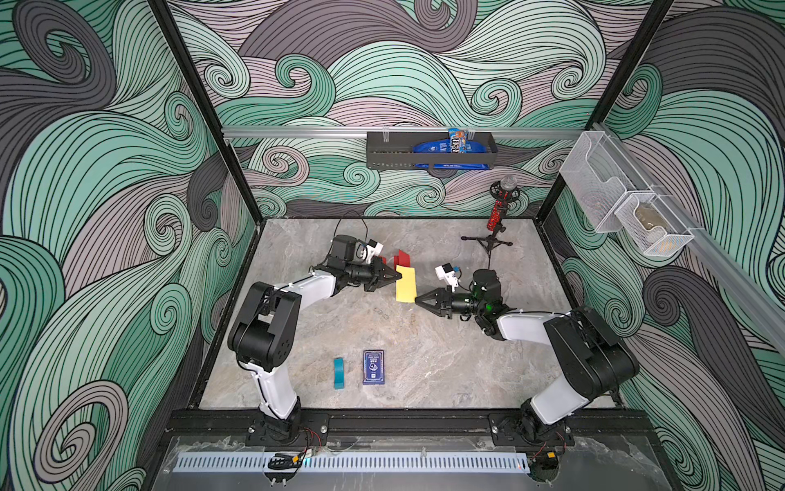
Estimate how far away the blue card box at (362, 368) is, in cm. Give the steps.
Actual size ≈ 9.3 cm
Edge pixels: (362, 385), (363, 350)
Size in pixels = √((363 − 362)² + (385 − 350)²) = 35 px
Focal length ≈ 300 px
Depth = focal length × actual size ÷ size in pixels = 300 × 9.3 ÷ 35 = 79.7 cm
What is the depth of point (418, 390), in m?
0.81
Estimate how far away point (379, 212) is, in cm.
125.9
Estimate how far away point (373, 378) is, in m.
0.81
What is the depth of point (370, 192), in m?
1.19
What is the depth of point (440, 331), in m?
0.93
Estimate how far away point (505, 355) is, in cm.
87.4
